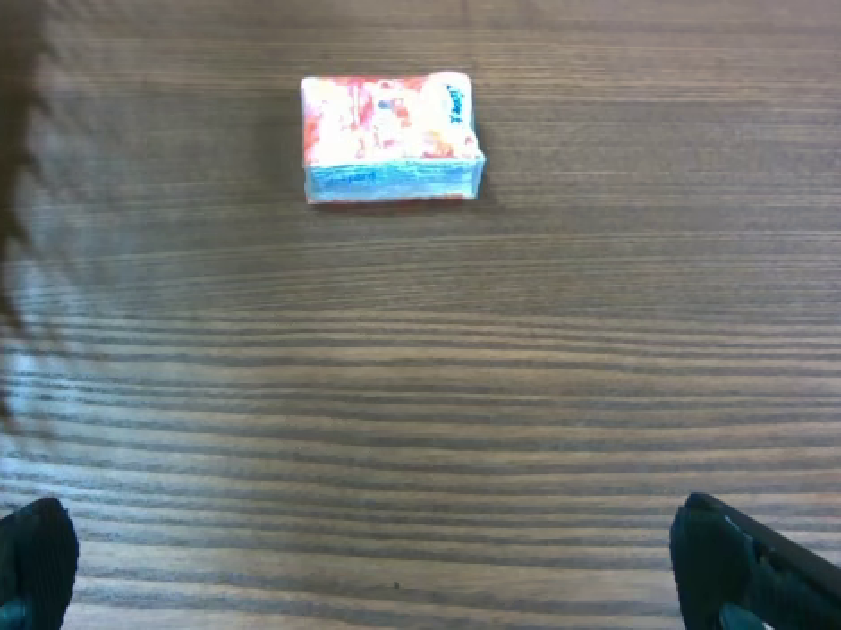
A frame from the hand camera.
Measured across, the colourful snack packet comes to 69 millimeters.
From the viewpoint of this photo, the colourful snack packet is 235 millimeters away.
